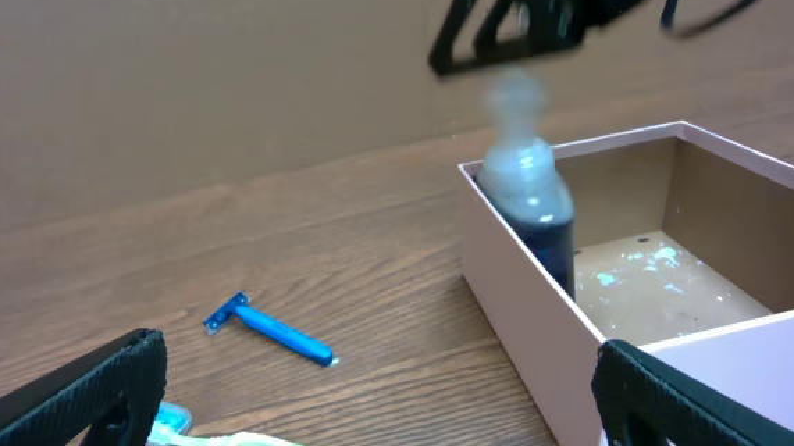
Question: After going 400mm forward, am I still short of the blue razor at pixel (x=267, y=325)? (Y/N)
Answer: N

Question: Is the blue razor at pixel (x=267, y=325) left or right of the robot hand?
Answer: left

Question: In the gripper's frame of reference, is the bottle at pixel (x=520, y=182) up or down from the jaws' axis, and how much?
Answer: down 43mm

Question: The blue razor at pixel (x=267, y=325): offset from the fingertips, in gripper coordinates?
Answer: left 82mm, then down 162mm, then forward 189mm

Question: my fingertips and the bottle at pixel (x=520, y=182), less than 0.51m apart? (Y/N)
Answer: Y

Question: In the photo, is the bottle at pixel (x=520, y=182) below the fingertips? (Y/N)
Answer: N

